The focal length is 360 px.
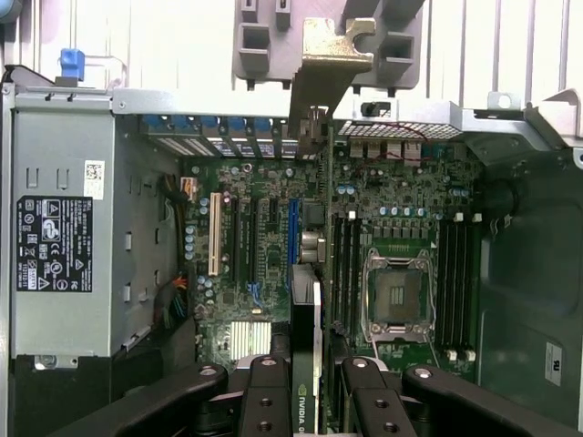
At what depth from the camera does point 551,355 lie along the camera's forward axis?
283mm

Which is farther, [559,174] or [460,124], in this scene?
[559,174]

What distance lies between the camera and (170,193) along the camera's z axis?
0.321m

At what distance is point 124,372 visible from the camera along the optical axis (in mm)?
250

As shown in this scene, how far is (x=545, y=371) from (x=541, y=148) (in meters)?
0.180

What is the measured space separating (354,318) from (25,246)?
11.86 inches

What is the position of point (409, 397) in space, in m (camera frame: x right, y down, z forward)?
(0.033, 0.048, 0.098)

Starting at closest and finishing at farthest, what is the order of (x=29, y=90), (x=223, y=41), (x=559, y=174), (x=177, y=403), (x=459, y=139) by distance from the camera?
(x=177, y=403) → (x=29, y=90) → (x=559, y=174) → (x=459, y=139) → (x=223, y=41)

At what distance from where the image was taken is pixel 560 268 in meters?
0.270

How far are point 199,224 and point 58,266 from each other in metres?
0.157

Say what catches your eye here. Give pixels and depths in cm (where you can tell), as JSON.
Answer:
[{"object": "gpu", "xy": [308, 314]}, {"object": "empty processor socket", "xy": [396, 296], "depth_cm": 38.7}]

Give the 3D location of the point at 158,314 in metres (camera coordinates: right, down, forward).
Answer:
(-0.117, 0.081, 0.316)

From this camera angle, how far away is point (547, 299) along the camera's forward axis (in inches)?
11.23

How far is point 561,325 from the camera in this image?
27.0cm

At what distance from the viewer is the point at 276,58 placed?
0.397 m

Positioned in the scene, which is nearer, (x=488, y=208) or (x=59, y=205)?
(x=59, y=205)

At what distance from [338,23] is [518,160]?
24.0 centimetres

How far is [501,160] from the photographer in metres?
0.312
